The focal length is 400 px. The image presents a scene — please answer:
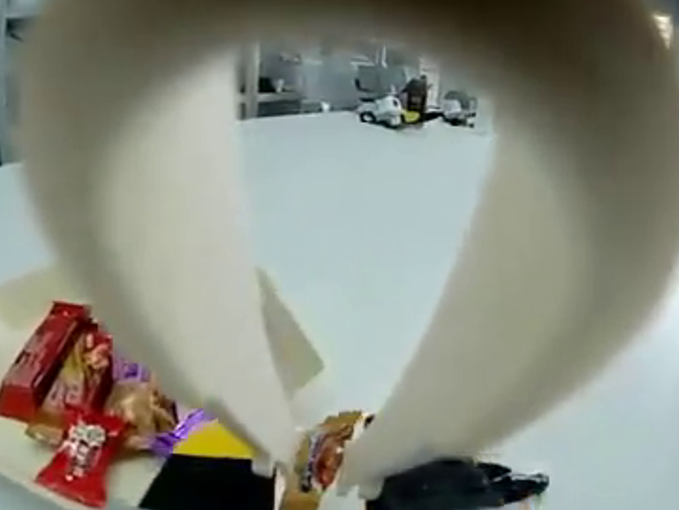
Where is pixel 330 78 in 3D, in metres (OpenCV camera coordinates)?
(-0.056, -1.254, 2.633)

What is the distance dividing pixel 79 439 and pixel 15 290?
13.8 centimetres

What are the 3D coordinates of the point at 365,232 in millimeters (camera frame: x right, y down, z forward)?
(26, -23, 398)

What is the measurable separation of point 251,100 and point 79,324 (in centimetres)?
220.5

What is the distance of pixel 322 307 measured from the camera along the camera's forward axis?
277 millimetres

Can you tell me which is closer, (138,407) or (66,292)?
(138,407)

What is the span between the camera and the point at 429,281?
12.79 inches

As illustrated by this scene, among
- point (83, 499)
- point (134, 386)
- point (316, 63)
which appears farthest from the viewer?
point (316, 63)

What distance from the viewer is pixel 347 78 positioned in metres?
2.665

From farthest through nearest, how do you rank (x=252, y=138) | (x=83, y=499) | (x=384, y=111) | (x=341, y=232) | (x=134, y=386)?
(x=384, y=111) → (x=252, y=138) → (x=341, y=232) → (x=134, y=386) → (x=83, y=499)

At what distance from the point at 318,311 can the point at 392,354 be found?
6.1 cm

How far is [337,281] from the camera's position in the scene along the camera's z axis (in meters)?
0.309

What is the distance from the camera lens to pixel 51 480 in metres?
0.102

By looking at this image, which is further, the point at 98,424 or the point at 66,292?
the point at 66,292

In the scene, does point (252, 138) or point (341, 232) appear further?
point (252, 138)

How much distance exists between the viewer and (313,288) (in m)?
0.297

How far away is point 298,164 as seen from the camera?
60.7 cm

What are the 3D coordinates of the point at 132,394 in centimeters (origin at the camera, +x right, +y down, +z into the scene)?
(-9.2, 6.4, 15.5)

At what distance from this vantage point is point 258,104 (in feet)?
7.386

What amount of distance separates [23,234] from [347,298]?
34.1cm

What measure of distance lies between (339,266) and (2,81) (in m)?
2.204

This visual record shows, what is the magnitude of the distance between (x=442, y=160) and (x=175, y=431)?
694 millimetres

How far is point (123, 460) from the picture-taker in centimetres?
13.5
